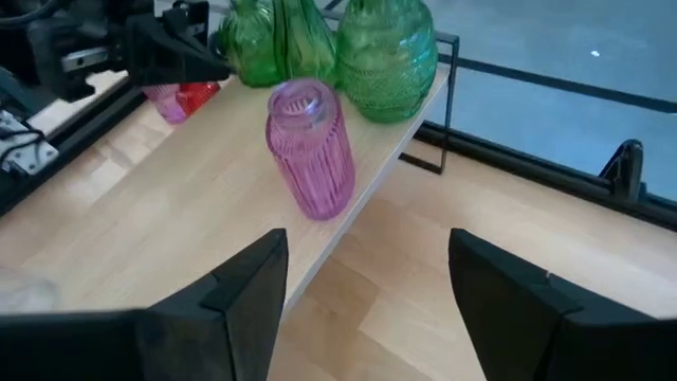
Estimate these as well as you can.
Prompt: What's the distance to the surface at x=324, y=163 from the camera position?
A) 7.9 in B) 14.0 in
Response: A

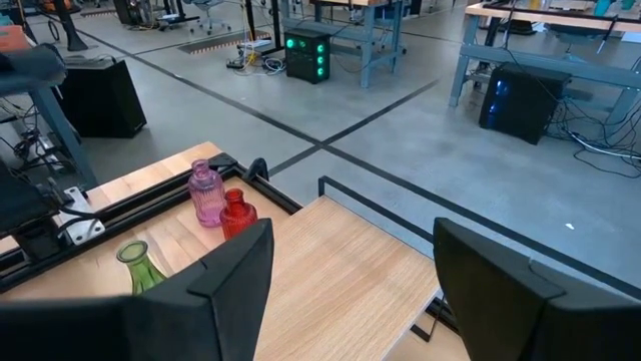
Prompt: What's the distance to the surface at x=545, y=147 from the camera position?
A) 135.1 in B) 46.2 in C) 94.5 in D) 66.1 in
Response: C

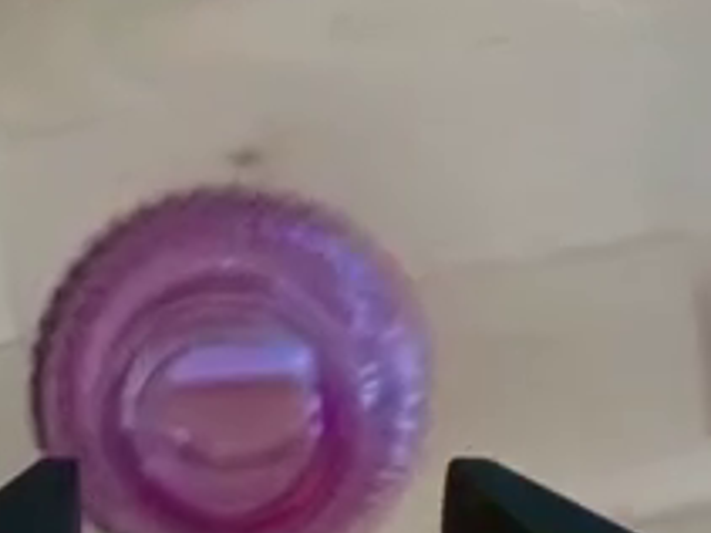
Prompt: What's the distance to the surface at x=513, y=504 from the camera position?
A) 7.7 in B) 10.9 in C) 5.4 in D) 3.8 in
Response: D

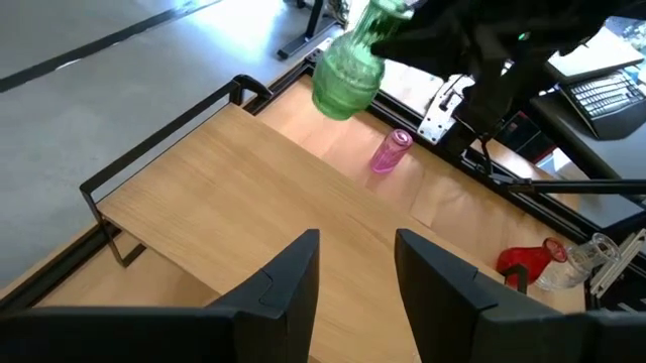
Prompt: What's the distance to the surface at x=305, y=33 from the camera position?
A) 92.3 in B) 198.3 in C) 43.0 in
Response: A

